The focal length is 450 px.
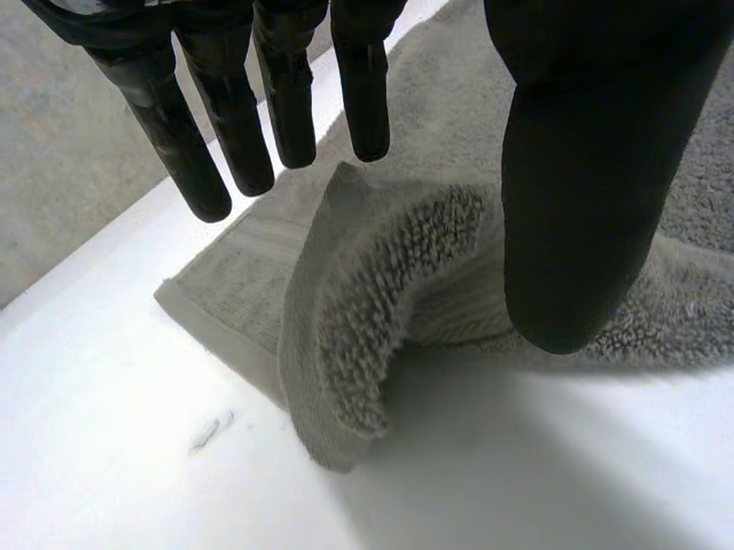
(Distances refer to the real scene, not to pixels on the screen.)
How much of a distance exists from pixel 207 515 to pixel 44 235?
63.1 centimetres

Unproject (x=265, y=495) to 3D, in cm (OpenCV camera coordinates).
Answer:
(-4.1, 8.7, 17.9)

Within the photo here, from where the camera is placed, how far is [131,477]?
0.732ft

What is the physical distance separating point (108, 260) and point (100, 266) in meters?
0.01

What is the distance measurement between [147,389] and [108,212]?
504 millimetres

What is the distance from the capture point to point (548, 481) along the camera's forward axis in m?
0.14

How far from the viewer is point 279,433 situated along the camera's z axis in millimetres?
198

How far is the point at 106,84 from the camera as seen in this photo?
61.9 cm

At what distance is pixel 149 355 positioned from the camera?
0.30 meters

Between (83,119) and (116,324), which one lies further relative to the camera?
(83,119)

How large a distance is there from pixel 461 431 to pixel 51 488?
237 mm

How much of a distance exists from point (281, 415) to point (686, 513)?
0.498ft

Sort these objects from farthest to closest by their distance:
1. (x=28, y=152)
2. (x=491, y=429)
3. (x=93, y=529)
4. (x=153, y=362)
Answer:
1. (x=28, y=152)
2. (x=153, y=362)
3. (x=93, y=529)
4. (x=491, y=429)

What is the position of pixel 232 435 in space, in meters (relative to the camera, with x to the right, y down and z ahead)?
(-0.063, 0.074, 0.210)

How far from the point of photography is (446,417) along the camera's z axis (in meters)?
0.17

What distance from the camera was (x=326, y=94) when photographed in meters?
0.56

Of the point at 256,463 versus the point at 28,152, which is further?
the point at 28,152

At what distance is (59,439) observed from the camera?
0.29 metres

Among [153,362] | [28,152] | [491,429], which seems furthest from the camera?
[28,152]

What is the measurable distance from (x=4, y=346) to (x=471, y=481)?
576mm

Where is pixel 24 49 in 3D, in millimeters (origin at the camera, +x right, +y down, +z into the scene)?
(-435, -290, 566)

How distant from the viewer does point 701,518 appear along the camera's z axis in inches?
4.90

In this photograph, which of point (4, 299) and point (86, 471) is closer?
point (86, 471)
